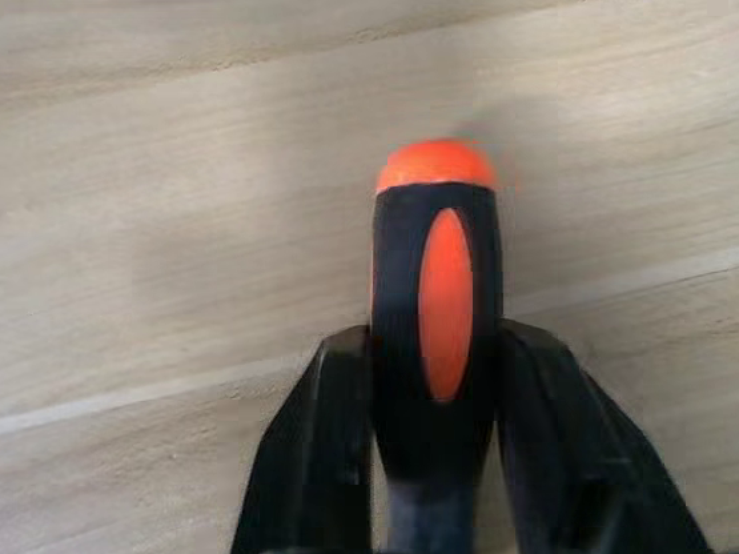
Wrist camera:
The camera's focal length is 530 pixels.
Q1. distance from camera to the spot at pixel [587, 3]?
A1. 12.1 cm.

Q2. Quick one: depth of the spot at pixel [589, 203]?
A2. 11.5 cm.

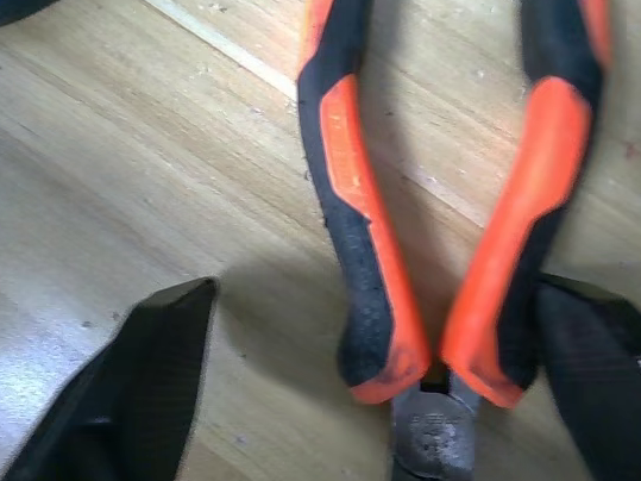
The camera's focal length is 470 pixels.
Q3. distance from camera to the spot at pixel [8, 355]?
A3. 10.9 cm.

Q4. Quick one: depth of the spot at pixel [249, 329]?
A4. 10.8 cm.

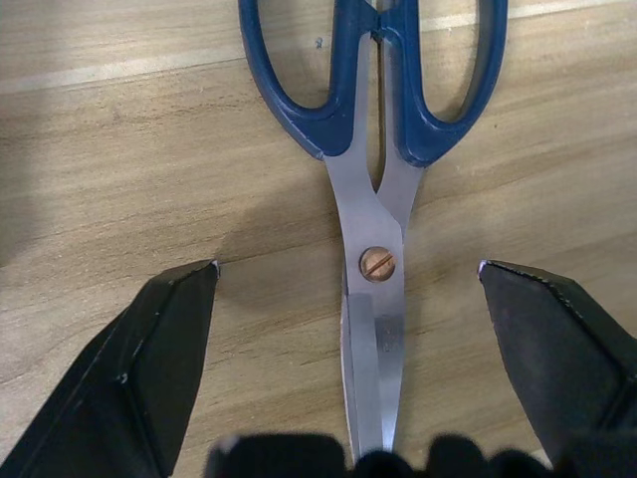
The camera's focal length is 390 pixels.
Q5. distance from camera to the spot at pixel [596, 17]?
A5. 12.8 cm.

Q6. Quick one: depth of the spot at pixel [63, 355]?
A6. 10.6 cm.

